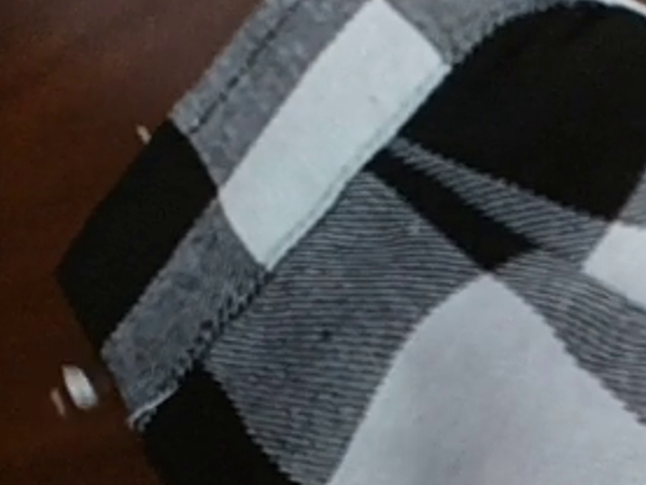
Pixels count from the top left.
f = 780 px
How far is the point at (x=5, y=420) to the point at (x=444, y=378)? Use centimeters. Leave out the unit.
10.2

Which of the point at (x=78, y=215) and the point at (x=171, y=199) is the camera farther from?
point at (x=78, y=215)

dist the point at (x=96, y=101) to the point at (x=171, y=199)? Use centimeters. Leave out the unit.
4.7

Is it the case that the point at (x=444, y=378) is closer to the camera than the point at (x=96, y=101)? (yes/no)
Yes.

Work out how far the point at (x=73, y=159) is from the camera's viewpoint. Use centimeters. Leave out the unit.
15.9

Give me the depth of the point at (x=92, y=19). Use centimeters. Leave out the unit.
16.9

What's the camera depth reading for the point at (x=5, y=420)? Use centimeters. Leave out the unit.
15.1

